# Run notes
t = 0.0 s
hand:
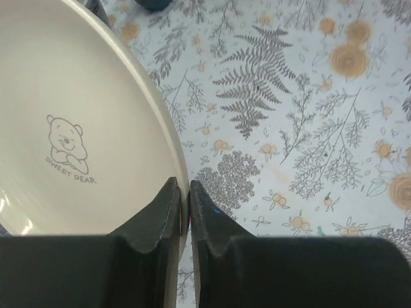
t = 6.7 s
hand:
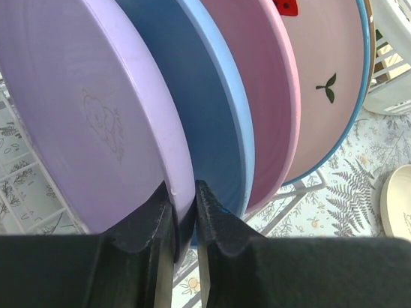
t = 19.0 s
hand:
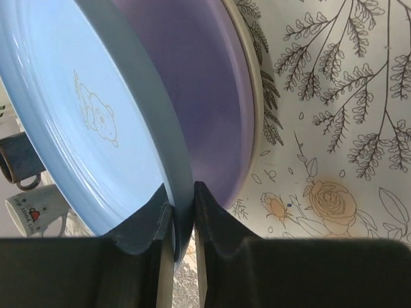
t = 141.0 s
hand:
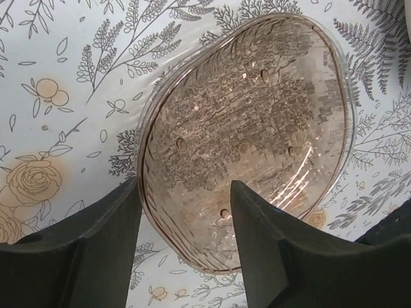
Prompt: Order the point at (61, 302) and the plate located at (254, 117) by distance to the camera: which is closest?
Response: It's the point at (61, 302).

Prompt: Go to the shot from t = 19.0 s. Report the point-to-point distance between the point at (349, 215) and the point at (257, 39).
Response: Roughly 110 millimetres in a straight line.

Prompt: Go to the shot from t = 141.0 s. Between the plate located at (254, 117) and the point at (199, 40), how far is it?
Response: Looks like 62 millimetres.

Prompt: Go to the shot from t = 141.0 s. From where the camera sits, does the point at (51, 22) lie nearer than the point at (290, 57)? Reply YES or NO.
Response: YES.

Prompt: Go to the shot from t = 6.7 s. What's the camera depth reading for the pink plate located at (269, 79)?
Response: I'd estimate 142 millimetres.

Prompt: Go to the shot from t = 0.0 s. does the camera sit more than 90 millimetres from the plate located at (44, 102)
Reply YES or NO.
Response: YES.

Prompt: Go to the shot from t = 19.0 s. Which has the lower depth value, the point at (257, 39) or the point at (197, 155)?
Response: It's the point at (257, 39).

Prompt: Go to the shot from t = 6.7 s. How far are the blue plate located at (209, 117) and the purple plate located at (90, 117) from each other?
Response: About 101 millimetres apart.

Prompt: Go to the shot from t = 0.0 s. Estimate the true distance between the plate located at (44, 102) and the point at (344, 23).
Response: Around 376 millimetres.

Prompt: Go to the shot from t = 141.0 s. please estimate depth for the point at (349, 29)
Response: I'd estimate 199 millimetres.

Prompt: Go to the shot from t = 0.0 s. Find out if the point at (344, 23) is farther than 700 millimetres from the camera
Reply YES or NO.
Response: NO.

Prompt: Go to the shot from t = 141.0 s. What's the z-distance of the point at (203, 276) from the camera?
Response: It's 236 millimetres away.

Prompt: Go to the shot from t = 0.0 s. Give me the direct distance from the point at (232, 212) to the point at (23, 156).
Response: 235 millimetres or so.

